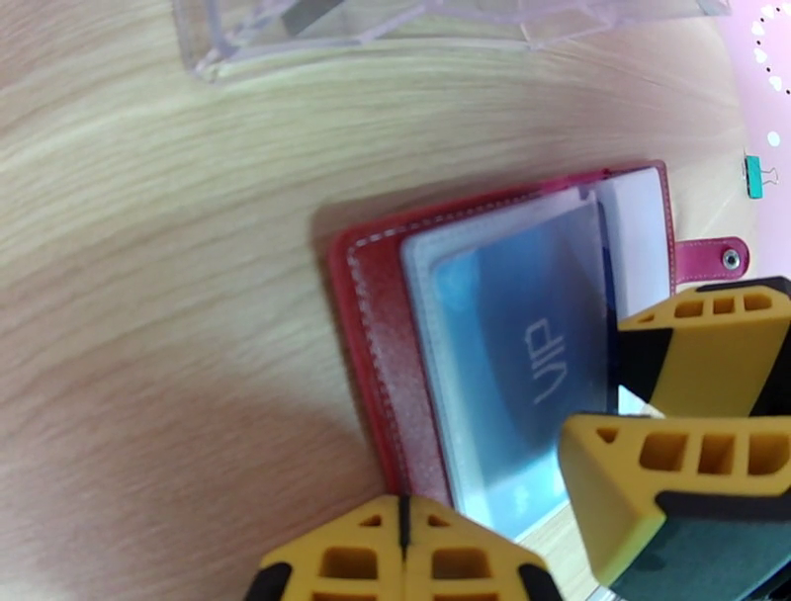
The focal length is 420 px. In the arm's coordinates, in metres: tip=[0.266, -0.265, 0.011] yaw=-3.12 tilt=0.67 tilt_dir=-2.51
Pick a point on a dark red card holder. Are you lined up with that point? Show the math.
Dark red card holder: pixel (372, 327)
Spot straight below the gripper: (396, 504)
Gap right in the image ≈ -0.011 m
Gap up in the image ≈ 0.046 m
Image right, in the arm's axes = (cos(yaw), sin(yaw)) = (cos(-3.12), sin(-3.12)) = (-1.000, -0.022)
Image up, in the arm's axes = (-sin(yaw), cos(yaw)) = (0.022, -1.000)
Move = gap right × image right + gap up × image up = -0.011 × (-1.000, -0.022) + 0.046 × (0.022, -1.000) = (0.012, -0.046) m
Goal = tip + move = (0.266, -0.265) + (0.012, -0.046) = (0.278, -0.311) m
Length of the move = √(0.012² + (-0.046)²) = 0.048 m
Lined up (within 0.02 m)? 0.048 ≥ 0.02, so no
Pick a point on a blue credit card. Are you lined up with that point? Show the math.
Blue credit card: pixel (514, 355)
Spot straight below the gripper: (396, 504)
Gap right in the image ≈ 0.022 m
Gap up in the image ≈ 0.038 m
Image right, in the arm's axes = (cos(yaw), sin(yaw)) = (cos(-3.12), sin(-3.12)) = (-1.000, -0.022)
Image up, in the arm's axes = (-sin(yaw), cos(yaw)) = (0.022, -1.000)
Move = gap right × image right + gap up × image up = 0.022 × (-1.000, -0.022) + 0.038 × (0.022, -1.000) = (-0.021, -0.038) m
Goal = tip + move = (0.266, -0.265) + (-0.021, -0.038) = (0.245, -0.303) m
Length of the move = √((-0.021)² + (-0.038)²) = 0.043 m
Lined up (within 0.02 m)? 0.043 ≥ 0.02, so no
